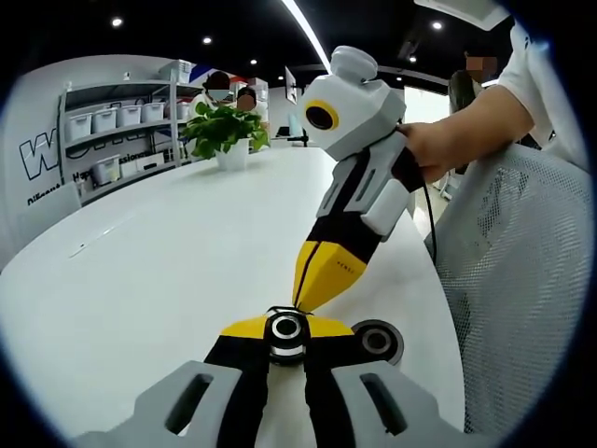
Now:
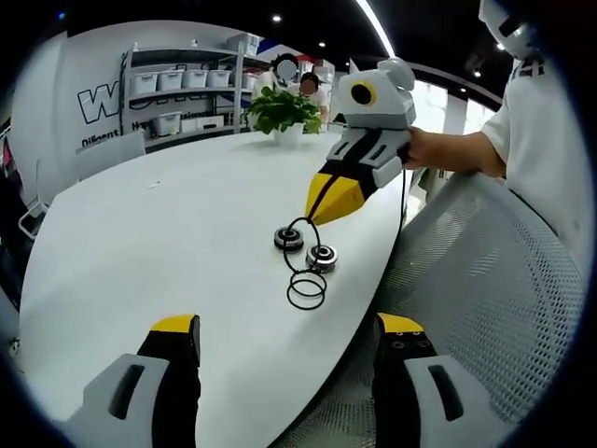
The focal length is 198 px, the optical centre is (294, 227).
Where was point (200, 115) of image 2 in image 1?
[139, 156]
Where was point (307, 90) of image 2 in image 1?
[244, 106]
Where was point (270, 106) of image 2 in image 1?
[207, 125]
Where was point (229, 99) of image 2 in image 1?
[167, 134]
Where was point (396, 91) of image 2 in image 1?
moved
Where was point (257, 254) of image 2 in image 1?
hidden
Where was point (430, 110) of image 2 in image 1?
hidden
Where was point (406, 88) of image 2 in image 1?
moved
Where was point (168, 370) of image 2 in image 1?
on the gripper
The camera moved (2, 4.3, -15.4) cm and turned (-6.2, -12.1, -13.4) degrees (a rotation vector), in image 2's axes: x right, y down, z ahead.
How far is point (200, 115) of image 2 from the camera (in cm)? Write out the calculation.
In image 1: (139, 156)
Lens distortion: too large to triangulate
Depth by eye ≈ 233.2 cm
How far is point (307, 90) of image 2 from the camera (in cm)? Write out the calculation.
In image 1: (244, 106)
Lens distortion: too large to triangulate
Depth by eye ≈ 137.9 cm
